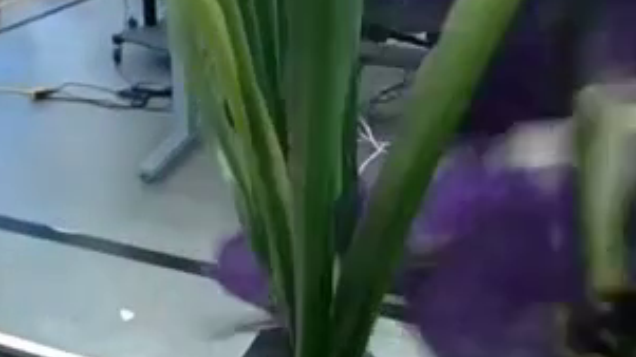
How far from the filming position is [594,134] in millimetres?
123

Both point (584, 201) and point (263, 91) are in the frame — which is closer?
point (263, 91)

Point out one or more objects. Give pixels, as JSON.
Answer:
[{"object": "purple blossoms", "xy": [615, 265]}]

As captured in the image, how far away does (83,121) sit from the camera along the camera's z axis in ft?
9.661

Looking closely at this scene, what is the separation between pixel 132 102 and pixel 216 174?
838 millimetres

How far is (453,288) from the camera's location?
125 millimetres

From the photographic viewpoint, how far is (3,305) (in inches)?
70.47

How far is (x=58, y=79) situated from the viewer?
3364 mm

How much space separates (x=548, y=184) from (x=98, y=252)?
2079mm

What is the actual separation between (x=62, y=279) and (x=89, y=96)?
1.521 m

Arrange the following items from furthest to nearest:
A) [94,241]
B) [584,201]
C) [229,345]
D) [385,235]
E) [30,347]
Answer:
[94,241] > [229,345] > [30,347] > [584,201] > [385,235]

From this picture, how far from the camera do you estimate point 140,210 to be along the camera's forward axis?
2.308 meters

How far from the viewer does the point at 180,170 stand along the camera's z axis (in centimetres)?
259.0

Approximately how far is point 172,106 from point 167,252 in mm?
1209

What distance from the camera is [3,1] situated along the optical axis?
452.7 cm

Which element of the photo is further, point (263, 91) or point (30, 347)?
point (30, 347)

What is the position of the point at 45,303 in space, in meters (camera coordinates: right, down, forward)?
(-0.755, 0.344, 1.815)

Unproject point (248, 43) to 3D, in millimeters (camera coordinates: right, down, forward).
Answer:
(-9, -17, 87)
